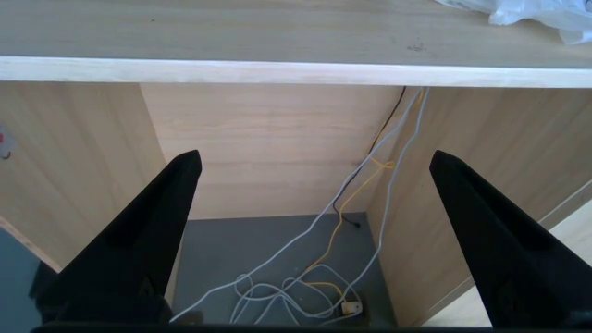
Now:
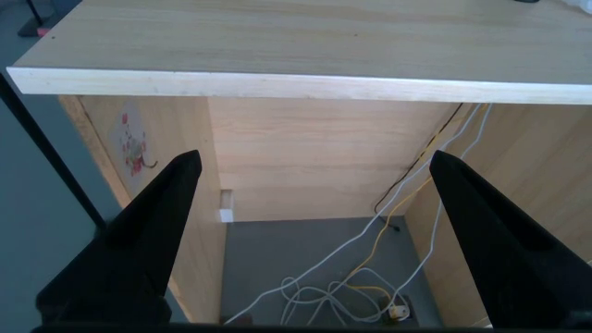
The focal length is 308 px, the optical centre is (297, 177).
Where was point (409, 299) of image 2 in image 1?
[363, 295]
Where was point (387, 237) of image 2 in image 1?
[344, 233]
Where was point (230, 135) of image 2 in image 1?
[172, 132]
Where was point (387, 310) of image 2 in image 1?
[338, 306]
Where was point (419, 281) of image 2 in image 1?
[375, 277]
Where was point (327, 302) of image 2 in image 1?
[280, 299]
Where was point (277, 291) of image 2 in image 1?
[227, 287]
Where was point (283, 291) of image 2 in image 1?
[236, 288]
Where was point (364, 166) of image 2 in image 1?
[315, 163]
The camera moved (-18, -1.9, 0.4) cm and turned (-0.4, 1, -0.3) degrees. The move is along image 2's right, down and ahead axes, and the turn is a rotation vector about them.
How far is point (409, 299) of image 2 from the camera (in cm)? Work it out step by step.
In image 1: (363, 295)
Lens distortion: small
With the camera's turn undone = (363, 295) rotated by (0.4, -1, 0.3) degrees = (357, 292)
Parallax in x = 357 - 409 = -52 px
Pixels from centre = 357 - 297 = 60 px
Depth = (focal length · move right - pixels from centre · move ahead) / parallax = (308 · (-18) - 60 · 0.4) / (-52) = (-5544 - 24) / (-52) = -5568 / (-52) = 107.1 cm
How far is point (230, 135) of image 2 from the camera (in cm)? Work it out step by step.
In image 1: (172, 132)
Lens distortion: small
With the camera's turn undone = (172, 132) rotated by (0.4, -1, 0.3) degrees = (166, 129)
Parallax in x = 166 - 230 = -64 px
Pixels from centre = 166 - 297 = -131 px
Depth = (focal length · move right - pixels from centre · move ahead) / parallax = (308 · (-18) - (-131) · 0.4) / (-64) = (-5544 - (-52.4)) / (-64) = -5491.6 / (-64) = 85.8 cm
